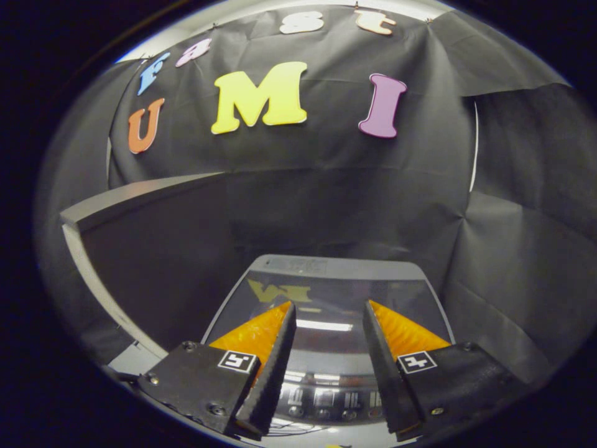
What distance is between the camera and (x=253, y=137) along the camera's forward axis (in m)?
0.430

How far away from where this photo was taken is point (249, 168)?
1.542 ft

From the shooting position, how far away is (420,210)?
0.451 meters

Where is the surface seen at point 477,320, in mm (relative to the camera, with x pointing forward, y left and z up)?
(341, -520, -345)

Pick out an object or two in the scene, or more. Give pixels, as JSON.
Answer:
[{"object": "washing machine", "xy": [334, 274]}]

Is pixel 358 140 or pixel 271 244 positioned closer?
pixel 358 140

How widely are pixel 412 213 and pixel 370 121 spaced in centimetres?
29.1

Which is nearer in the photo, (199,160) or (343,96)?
(343,96)

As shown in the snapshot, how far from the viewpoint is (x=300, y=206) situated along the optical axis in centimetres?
49.7

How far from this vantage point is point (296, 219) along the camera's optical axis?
513 millimetres

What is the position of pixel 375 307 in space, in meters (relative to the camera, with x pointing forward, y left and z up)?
(0.127, -0.055, -0.071)

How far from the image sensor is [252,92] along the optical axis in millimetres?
369

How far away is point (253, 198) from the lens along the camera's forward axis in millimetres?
502

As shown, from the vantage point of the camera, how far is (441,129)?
0.351 m

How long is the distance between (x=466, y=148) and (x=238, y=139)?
0.576m

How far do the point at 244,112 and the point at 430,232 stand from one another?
601 mm

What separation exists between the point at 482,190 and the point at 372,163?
1.032ft
